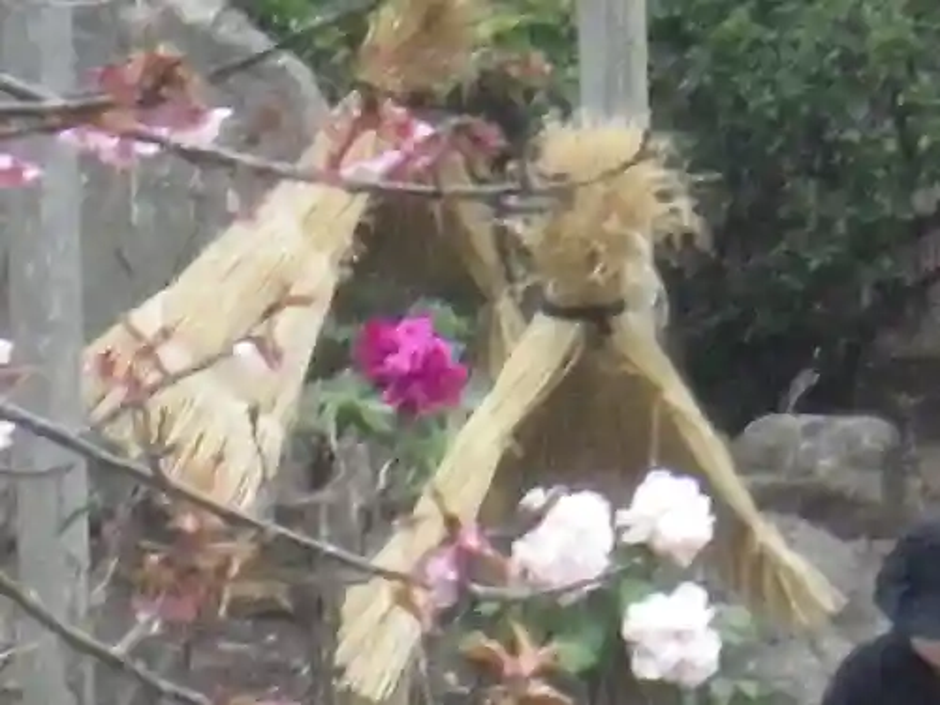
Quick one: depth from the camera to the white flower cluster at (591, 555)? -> Maybe 326.0 cm.
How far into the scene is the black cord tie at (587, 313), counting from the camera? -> Around 416.1 cm.
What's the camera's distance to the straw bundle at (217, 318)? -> Estimated at 380.0 cm.
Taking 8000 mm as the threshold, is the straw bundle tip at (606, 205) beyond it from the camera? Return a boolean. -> False
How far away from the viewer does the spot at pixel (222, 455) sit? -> Estimated at 370.3 cm.
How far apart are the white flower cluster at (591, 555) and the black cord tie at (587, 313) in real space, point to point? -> Estimated: 94.3 cm.
